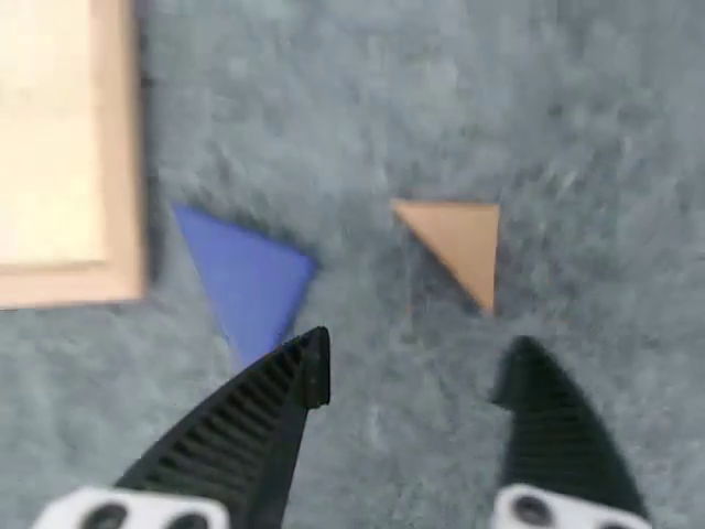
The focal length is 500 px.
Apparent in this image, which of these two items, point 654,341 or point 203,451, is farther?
point 654,341

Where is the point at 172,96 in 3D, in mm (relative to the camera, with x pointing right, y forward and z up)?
(-60, 156, 53)

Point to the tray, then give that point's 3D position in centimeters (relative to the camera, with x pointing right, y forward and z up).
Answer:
[118, 166], at (-7.2, 14.6, 2.9)

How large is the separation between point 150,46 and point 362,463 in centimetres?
14.9

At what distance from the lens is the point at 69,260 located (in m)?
0.154

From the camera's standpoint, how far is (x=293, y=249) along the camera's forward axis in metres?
0.153

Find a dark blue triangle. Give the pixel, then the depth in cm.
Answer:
(248, 282), 15.1 cm

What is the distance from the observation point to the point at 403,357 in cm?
16.5

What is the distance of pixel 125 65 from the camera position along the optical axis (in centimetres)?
14.5

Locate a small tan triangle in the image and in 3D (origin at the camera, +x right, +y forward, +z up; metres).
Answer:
(458,239), at (0.030, 0.156, 0.008)

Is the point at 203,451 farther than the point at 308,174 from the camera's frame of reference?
No

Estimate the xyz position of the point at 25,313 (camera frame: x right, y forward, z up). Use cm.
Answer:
(-10.6, 15.6, -1.5)

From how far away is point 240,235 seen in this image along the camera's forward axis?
150mm

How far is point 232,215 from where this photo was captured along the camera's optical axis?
16.0 cm

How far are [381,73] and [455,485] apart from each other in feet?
0.456

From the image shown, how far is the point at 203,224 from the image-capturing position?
14.9 cm

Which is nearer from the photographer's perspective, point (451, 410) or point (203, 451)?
point (203, 451)

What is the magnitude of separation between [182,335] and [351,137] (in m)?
0.084

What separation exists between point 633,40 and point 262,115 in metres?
0.126

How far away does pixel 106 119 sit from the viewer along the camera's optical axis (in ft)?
0.481
